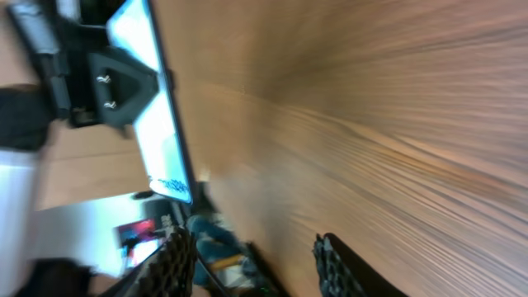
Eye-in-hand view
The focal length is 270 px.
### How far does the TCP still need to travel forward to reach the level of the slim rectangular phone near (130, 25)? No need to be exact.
5 inches

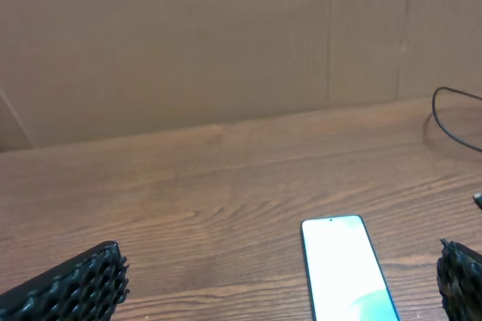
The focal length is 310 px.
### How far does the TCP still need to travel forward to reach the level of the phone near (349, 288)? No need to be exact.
6 inches

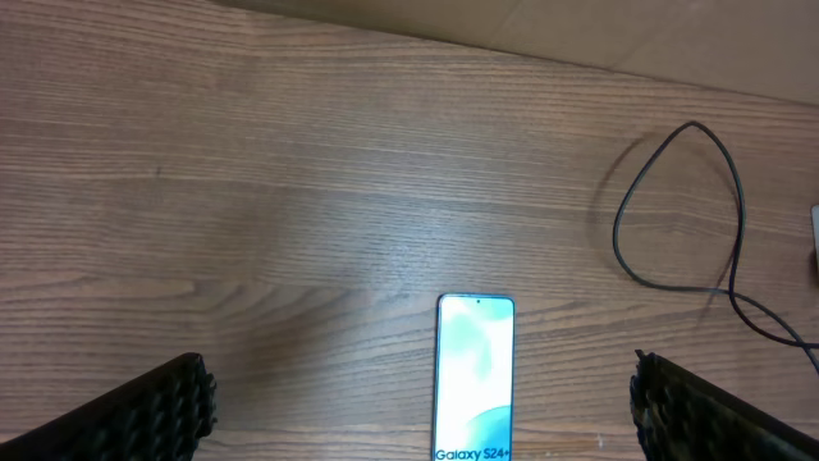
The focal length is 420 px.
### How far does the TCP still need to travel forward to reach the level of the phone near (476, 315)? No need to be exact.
10 inches

